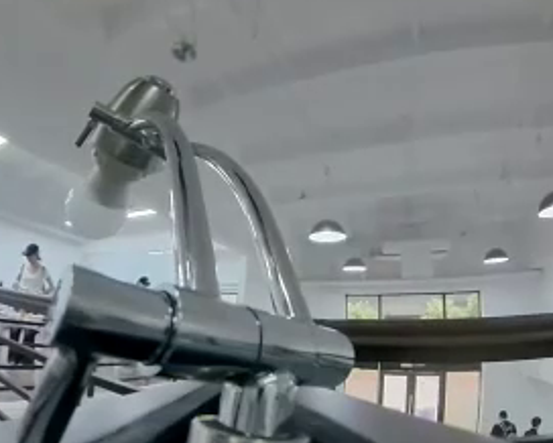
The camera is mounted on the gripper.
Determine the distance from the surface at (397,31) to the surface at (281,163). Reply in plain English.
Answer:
The estimated distance from the surface at (281,163) to the surface at (397,31) is 107.3 inches.
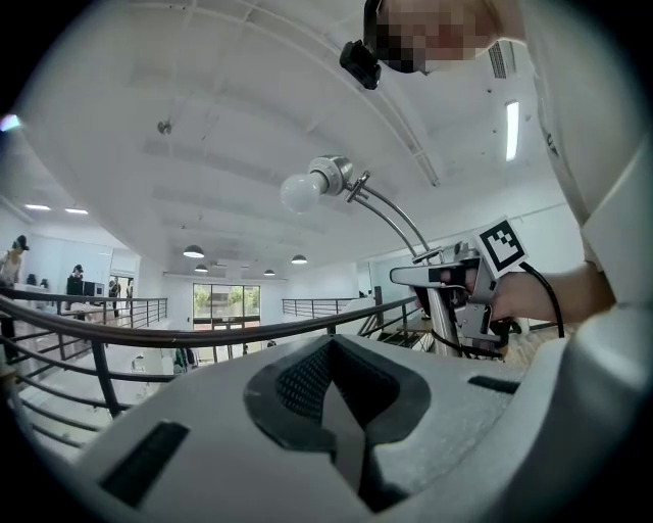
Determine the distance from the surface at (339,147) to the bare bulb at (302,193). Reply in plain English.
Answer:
The estimated distance from the bare bulb at (302,193) to the surface at (339,147) is 121.2 inches.
